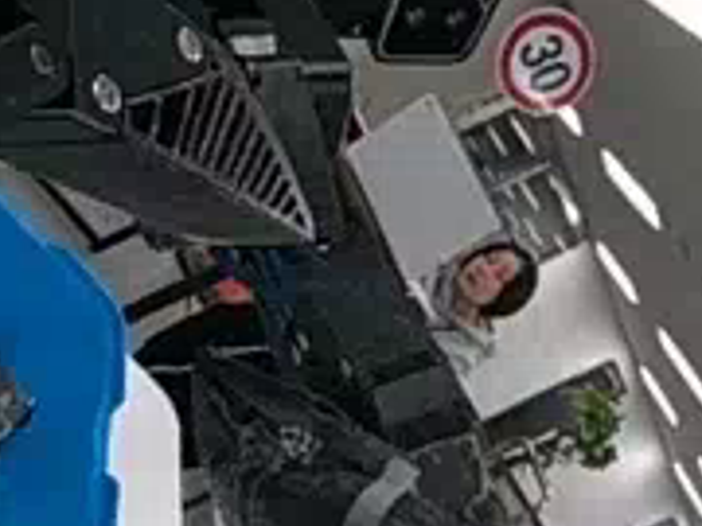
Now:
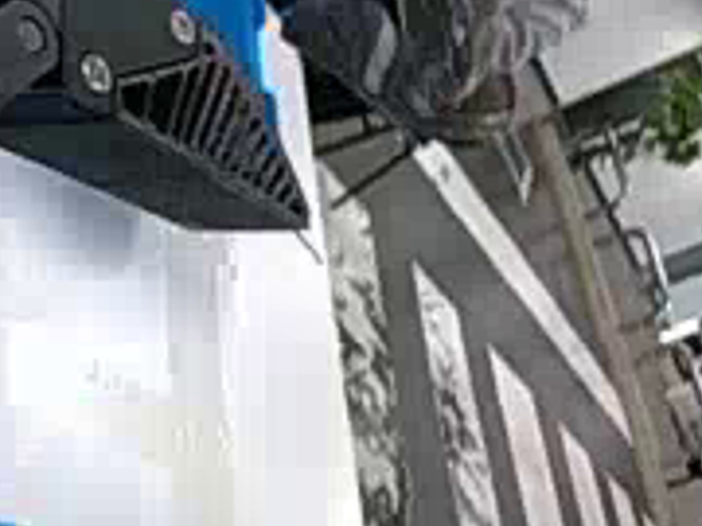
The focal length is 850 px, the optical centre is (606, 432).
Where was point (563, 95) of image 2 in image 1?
[482, 411]
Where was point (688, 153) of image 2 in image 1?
[604, 457]
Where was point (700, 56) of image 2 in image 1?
[607, 370]
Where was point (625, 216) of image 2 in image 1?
[548, 519]
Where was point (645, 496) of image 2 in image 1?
out of view
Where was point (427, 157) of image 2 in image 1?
hidden
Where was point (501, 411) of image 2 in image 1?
out of view
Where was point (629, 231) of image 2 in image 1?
out of view
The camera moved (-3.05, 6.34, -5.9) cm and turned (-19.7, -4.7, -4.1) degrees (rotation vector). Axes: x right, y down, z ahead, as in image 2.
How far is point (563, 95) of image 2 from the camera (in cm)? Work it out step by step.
Match in image 1: (482, 411)
Lens distortion: small
With the camera's turn undone = (482, 411) rotated by (19.7, 4.7, 4.1) degrees = (560, 98)
Disparity in x = 560 - 563 = -3 px, too small to triangulate
Estimated depth: about 811.4 cm
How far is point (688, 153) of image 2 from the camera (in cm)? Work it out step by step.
Match in image 1: (604, 457)
Lens distortion: small
With the camera's turn undone = (604, 457) rotated by (19.7, 4.7, 4.1) degrees = (685, 158)
Disparity in y = 158 - 153 = 5 px, too small to triangulate
Estimated depth: about 832.5 cm
